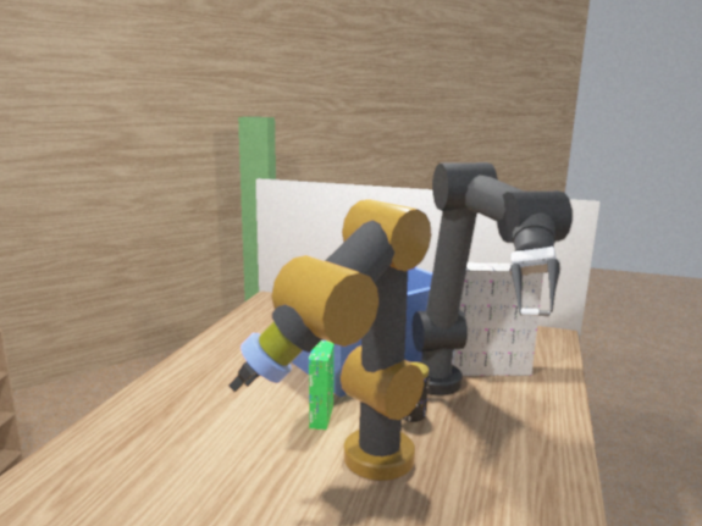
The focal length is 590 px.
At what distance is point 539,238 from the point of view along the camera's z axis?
1.050 metres

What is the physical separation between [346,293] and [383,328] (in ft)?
0.838

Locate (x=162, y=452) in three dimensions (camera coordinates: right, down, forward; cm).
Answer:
(-37.7, 38.0, 117.2)

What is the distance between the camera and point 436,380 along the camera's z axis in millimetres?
1419

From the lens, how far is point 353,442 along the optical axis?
3.805ft

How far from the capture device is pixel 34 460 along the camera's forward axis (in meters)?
1.135

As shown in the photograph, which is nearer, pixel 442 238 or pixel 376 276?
pixel 376 276

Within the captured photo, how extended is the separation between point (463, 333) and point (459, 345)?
0.112 feet

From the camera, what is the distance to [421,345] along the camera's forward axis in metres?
1.397

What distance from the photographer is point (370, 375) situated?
107.2cm

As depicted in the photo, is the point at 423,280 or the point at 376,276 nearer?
the point at 376,276

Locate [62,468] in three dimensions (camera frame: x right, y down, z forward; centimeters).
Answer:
(-55.2, 39.3, 111.5)

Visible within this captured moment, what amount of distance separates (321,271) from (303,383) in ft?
2.299

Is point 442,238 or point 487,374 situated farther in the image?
point 487,374

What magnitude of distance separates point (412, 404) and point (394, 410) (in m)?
0.048

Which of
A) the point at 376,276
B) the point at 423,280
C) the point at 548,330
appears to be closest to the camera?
the point at 376,276

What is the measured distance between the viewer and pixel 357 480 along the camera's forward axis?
110.2 centimetres

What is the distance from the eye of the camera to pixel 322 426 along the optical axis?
1.260 meters

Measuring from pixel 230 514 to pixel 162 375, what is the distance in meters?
0.571

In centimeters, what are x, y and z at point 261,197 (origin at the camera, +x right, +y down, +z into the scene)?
(-30.7, -22.7, 203.2)

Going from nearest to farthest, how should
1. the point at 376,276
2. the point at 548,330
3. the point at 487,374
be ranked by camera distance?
the point at 376,276, the point at 487,374, the point at 548,330

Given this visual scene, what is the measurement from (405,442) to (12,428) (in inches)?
63.45

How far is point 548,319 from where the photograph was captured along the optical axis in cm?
185.2
